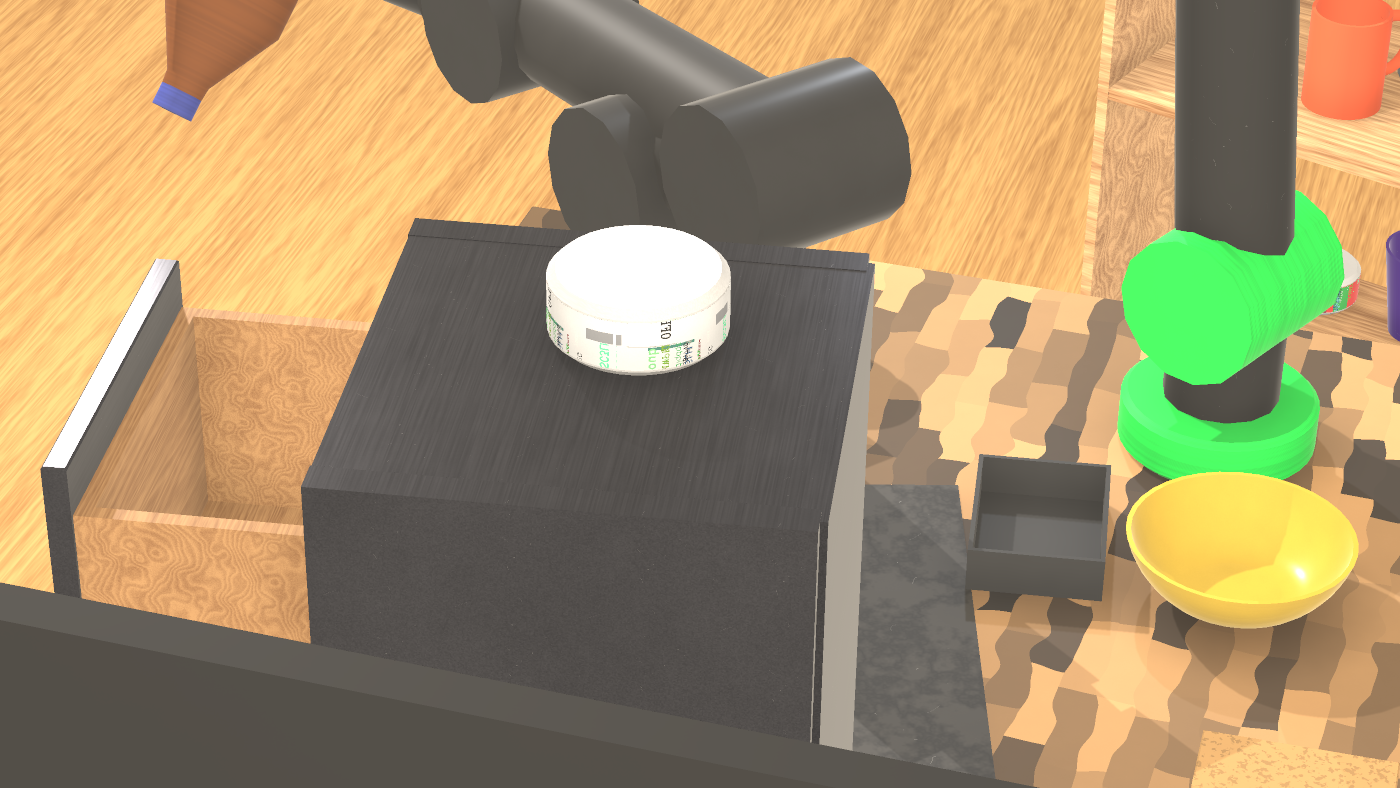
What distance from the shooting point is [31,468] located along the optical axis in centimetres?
334.3

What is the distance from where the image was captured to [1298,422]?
2028mm

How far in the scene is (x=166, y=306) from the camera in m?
1.611

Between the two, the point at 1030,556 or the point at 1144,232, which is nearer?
the point at 1030,556

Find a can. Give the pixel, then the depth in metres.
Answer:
(638, 299), 1.494 metres

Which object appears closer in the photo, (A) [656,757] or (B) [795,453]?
(A) [656,757]

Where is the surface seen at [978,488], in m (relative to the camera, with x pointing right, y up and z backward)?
(0.166, -0.056, -1.974)

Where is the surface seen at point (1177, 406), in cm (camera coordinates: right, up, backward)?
(29.4, -0.8, -203.8)

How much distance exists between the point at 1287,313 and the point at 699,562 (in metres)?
0.673

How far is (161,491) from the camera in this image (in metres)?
1.599

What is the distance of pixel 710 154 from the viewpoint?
182.4cm

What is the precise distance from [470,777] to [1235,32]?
94.1 centimetres

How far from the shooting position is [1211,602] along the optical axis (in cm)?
186.3

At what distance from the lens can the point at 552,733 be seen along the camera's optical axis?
1086mm

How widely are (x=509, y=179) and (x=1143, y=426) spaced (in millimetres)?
1920

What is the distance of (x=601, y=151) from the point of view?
1923 millimetres

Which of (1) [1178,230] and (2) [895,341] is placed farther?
(2) [895,341]

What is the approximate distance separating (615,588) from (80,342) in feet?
7.259
